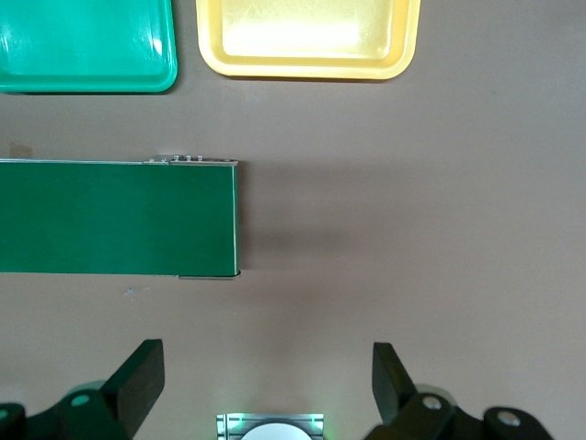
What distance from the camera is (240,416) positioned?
2.147ft

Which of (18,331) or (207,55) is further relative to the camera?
(18,331)

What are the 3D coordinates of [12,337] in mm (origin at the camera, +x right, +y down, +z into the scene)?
(-469, 196, 592)

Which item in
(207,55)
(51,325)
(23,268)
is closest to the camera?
(207,55)

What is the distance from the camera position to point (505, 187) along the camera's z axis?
0.523 m

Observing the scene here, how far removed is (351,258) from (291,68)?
0.946ft

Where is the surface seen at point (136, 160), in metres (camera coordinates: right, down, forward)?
(-0.221, -0.084, 0.503)

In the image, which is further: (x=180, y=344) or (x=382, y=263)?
(x=180, y=344)

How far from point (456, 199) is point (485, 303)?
19.4cm

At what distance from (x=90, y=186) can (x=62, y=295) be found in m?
0.239

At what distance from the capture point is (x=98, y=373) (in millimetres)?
618

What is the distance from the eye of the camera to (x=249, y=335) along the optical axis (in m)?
0.598

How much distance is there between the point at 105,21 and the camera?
0.445 meters

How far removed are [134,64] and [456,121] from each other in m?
0.439

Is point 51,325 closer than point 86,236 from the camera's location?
No

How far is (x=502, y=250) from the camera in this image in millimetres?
555

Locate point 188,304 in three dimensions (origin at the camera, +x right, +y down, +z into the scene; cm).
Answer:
(-17.0, 13.7, 57.7)

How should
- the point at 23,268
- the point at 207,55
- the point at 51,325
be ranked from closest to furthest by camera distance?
the point at 207,55 → the point at 23,268 → the point at 51,325

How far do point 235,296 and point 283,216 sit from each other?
15.7 cm

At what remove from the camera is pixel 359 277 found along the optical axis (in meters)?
0.566

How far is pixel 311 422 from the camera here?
0.661 m

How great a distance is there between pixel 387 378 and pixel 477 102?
476 mm

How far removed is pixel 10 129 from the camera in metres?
0.486
